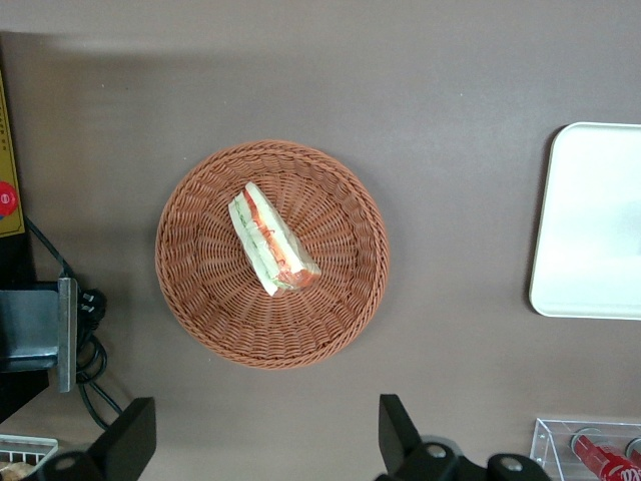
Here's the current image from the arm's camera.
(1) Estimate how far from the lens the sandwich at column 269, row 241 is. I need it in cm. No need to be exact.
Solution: 43
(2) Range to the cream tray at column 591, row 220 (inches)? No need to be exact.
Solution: 21
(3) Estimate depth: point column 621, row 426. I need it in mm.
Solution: 591
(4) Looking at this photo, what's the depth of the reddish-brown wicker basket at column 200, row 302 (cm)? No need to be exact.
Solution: 53
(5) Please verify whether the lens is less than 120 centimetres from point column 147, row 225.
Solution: yes
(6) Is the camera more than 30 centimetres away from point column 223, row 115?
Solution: yes
